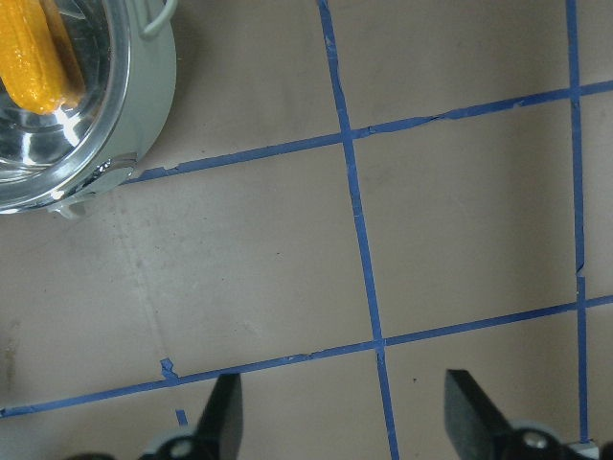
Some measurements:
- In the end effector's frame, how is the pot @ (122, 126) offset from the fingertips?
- left by 15.1 cm, up by 11.9 cm and forward by 18.1 cm
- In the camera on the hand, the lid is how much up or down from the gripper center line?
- up by 10.8 cm
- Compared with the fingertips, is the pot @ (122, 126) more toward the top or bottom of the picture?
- top
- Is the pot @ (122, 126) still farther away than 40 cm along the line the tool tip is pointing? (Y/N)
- N
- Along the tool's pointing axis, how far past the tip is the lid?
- approximately 24.0 cm
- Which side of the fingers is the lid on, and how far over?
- left by 24.4 cm
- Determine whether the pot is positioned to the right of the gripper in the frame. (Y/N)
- N
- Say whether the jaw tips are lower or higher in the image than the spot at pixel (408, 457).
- higher
